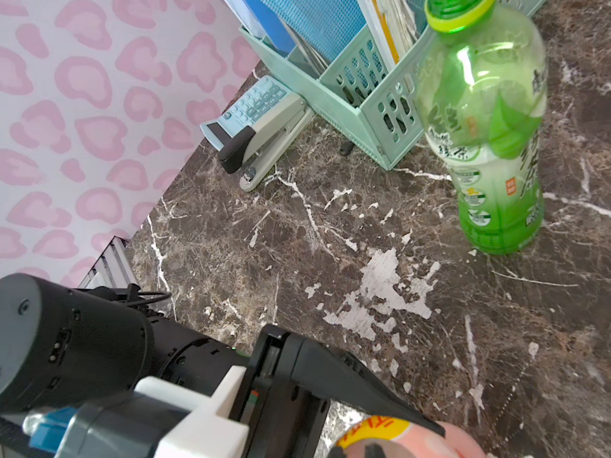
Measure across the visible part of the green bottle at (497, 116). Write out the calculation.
True size ~ 6.4 cm
Edges: (420, 115), (542, 118)
Size in the image = sqrt((542 - 420)**2 + (118 - 115)**2) = 122 px
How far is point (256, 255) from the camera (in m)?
0.459
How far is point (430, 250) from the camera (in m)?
0.341
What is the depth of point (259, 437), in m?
0.162
